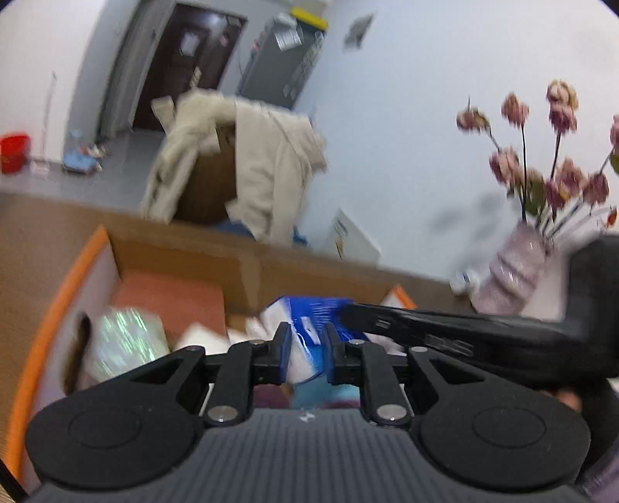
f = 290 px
Is the spot at x=123, y=254 nearer than 13 cm to the camera or not? (yes/no)
Answer:
No
How far are the spot at x=327, y=70 and the spot at x=308, y=45 from each other?
Answer:
About 54 cm
Which is further off, the spot at x=221, y=86 or the spot at x=308, y=45?
Answer:
The spot at x=221, y=86
What's the distance to the spot at x=535, y=196 from the camera position?
Answer:
About 47 cm
